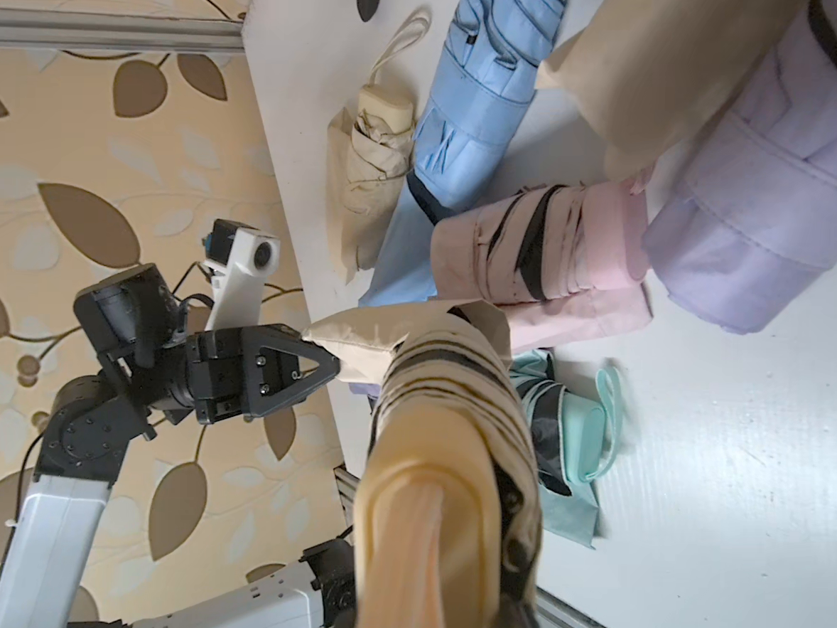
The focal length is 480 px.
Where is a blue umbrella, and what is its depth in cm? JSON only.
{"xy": [509, 13], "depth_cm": 26.7}
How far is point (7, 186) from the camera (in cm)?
68.0
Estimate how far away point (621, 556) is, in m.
0.337
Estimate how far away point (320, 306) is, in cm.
75.4
